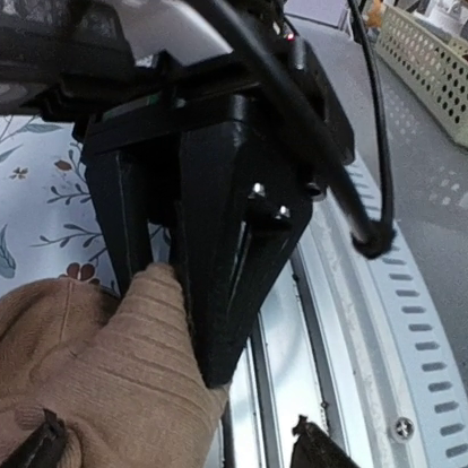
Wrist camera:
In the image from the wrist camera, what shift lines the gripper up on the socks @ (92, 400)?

left by 2.2 cm, then up by 1.2 cm

